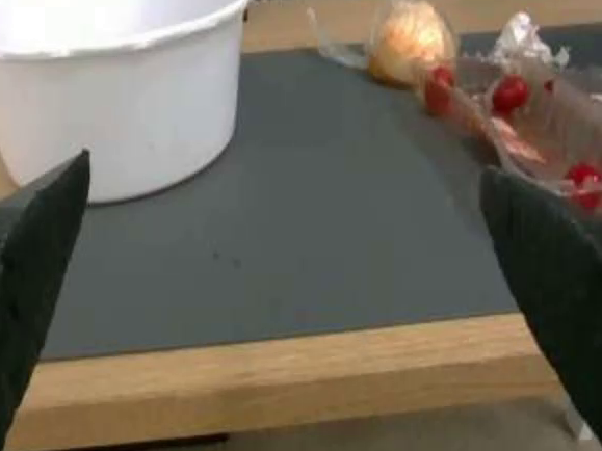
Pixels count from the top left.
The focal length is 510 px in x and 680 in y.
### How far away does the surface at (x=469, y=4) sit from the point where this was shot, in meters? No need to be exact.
0.73

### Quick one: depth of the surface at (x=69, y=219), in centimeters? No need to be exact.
11

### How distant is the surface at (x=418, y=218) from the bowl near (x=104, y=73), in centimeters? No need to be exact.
21

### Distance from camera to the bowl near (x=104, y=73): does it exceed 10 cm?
yes

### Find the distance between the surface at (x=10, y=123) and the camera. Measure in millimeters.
321

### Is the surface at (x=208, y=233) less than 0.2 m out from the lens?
no

